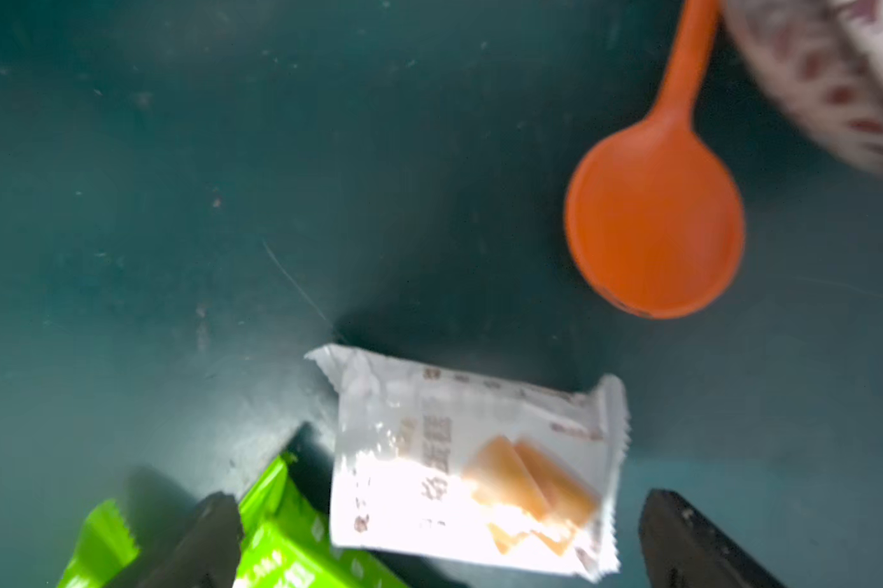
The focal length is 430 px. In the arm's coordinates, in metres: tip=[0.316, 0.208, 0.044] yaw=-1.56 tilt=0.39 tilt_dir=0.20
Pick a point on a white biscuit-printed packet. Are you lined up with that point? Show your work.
White biscuit-printed packet: pixel (477, 465)
Going straight down, the gripper lands at: (435, 486)
Error right in the image ≈ 0.011 m
Error up in the image ≈ 0.005 m
Image right, in the arm's axes = (cos(yaw), sin(yaw)) = (cos(-1.56), sin(-1.56)) = (0.011, -1.000)
Image up, in the arm's axes = (-sin(yaw), cos(yaw)) = (1.000, 0.011)
Move = error right * image right + error up * image up = 0.011 * (0.011, -1.000) + 0.005 * (1.000, 0.011) = (0.005, -0.011) m
New position = tip + move = (0.316, 0.208) + (0.005, -0.011) = (0.321, 0.197) m
Length of the move = sqrt(0.005^2 + (-0.011)^2) = 0.012 m
Lined up (within 0.02 m)? 0.012 < 0.02, so yes
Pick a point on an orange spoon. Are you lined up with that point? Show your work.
Orange spoon: pixel (655, 229)
Going straight down, the gripper lands at: (435, 486)
Error right in the image ≈ 0.055 m
Error up in the image ≈ 0.061 m
Image right, in the arm's axes = (cos(yaw), sin(yaw)) = (cos(-1.56), sin(-1.56)) = (0.011, -1.000)
Image up, in the arm's axes = (-sin(yaw), cos(yaw)) = (1.000, 0.011)
Move = error right * image right + error up * image up = 0.055 * (0.011, -1.000) + 0.061 * (1.000, 0.011) = (0.062, -0.054) m
New position = tip + move = (0.316, 0.208) + (0.062, -0.054) = (0.378, 0.154) m
Length of the move = sqrt(0.062^2 + (-0.054)^2) = 0.082 m
Lined up (within 0.02 m)? 0.082 >= 0.02, so no
